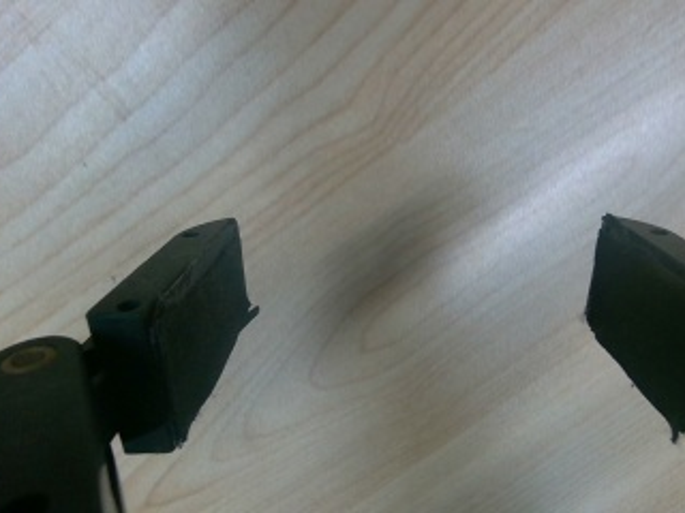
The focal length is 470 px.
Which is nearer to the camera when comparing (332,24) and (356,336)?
(332,24)

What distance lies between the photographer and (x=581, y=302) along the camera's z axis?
0.483ft

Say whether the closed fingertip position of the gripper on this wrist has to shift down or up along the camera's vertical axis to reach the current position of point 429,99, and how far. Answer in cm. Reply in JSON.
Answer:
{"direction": "up", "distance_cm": 4.2}

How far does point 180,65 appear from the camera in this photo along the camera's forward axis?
139mm

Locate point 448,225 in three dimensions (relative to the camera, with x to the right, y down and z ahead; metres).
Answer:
(0.034, -0.010, 0.144)

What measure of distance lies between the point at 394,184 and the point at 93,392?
9.9cm

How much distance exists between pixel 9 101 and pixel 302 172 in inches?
3.39

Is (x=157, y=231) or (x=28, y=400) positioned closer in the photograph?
(x=28, y=400)

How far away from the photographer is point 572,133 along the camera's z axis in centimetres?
13.6

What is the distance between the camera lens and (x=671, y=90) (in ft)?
0.430

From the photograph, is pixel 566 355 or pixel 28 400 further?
pixel 566 355

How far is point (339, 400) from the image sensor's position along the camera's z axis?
0.160m

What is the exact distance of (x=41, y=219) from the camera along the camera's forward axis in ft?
0.496

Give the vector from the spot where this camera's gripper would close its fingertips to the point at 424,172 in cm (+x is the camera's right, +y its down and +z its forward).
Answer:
(1.0, -2.1, 3.4)

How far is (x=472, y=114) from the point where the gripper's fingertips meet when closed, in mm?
54

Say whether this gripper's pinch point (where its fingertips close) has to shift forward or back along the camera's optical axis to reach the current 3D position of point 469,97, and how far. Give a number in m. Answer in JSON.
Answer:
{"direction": "forward", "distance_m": 0.029}

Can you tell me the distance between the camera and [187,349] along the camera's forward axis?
0.082 metres

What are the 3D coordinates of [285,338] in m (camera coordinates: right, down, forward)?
(-0.018, 0.027, 0.156)

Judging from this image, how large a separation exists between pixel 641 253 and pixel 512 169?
0.203ft

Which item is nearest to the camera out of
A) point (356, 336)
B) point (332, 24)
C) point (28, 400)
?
point (28, 400)

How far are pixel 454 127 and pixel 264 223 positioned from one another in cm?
6.5

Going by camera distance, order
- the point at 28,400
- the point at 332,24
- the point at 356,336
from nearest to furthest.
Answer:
the point at 28,400 → the point at 332,24 → the point at 356,336

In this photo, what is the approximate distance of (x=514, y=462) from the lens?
16.1 centimetres

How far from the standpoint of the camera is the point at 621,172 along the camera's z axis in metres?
0.137

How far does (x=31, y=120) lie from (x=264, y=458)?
13.0 centimetres

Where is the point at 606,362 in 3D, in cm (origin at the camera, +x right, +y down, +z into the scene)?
(9.1, 3.7, 15.1)

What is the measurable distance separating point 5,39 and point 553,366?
0.636 feet
